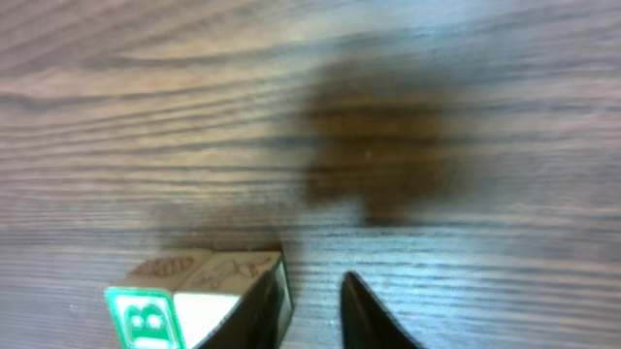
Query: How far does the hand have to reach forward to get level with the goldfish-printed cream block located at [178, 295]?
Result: Something like 0.006m.
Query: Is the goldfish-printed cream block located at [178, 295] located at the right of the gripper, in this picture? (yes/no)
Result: no
